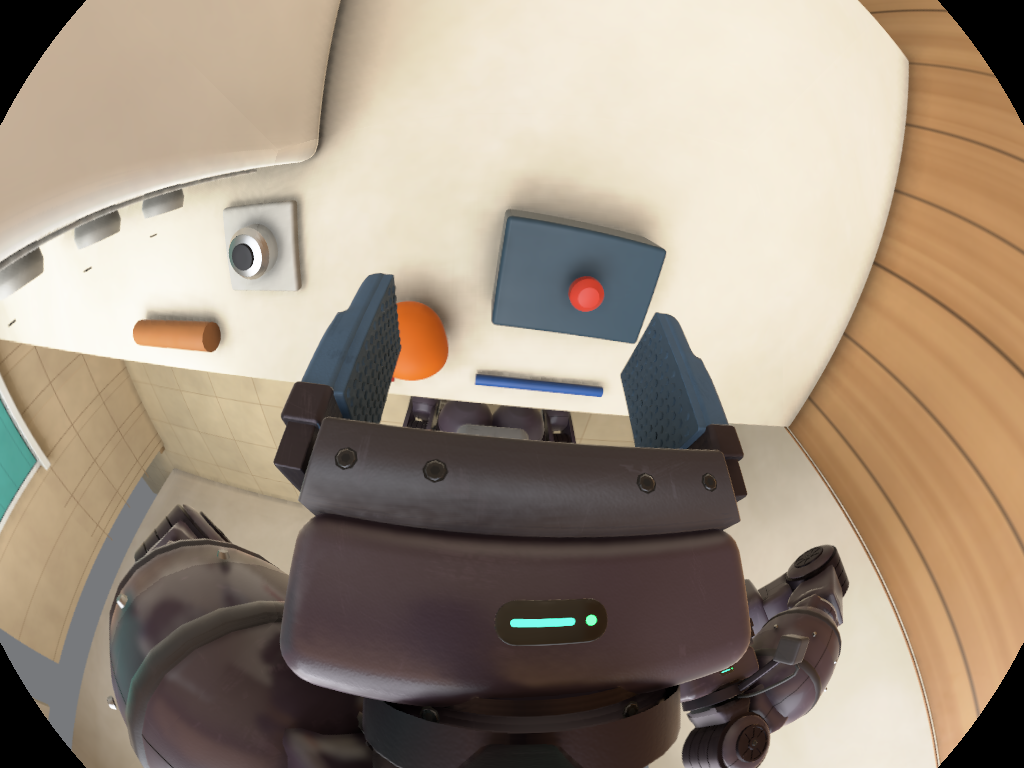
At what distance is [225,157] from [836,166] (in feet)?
1.82

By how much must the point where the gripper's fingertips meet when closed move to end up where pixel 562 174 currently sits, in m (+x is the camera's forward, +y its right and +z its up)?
(0.120, 0.038, 0.153)

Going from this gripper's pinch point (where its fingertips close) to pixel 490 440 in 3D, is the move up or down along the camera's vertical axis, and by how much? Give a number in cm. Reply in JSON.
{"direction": "down", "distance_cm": 3.2}

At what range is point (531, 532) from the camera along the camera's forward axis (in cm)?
5.8

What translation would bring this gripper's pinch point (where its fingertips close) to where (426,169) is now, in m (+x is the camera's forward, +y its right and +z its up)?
(0.112, -0.074, 0.156)

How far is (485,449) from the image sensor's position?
67mm

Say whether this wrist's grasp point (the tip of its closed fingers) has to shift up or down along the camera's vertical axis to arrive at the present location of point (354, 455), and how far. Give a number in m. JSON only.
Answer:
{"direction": "down", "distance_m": 0.035}

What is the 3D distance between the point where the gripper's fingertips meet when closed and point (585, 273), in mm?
148

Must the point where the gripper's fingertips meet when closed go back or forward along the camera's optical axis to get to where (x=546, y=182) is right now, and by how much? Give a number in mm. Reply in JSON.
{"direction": "forward", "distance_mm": 124}

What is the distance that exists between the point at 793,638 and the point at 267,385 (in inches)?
75.96

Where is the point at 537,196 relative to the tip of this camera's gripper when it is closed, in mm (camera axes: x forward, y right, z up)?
(131, 18, 136)

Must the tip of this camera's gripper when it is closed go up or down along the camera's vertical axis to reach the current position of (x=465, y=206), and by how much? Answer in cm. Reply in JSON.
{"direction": "up", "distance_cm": 12.8}

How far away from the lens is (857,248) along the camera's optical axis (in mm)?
268

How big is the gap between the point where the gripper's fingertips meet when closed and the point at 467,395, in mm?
257

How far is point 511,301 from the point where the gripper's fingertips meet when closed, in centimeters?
14.2

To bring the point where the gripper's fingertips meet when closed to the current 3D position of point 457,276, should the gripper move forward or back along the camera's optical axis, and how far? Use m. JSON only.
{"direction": "forward", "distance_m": 0.170}

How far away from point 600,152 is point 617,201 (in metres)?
0.05

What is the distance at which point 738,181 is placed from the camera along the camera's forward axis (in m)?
0.24

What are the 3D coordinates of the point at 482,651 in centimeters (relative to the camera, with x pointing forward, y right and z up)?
(4.3, -0.5, -4.2)

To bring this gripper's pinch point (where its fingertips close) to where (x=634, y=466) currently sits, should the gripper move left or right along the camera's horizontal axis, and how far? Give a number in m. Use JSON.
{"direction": "right", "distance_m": 0.022}
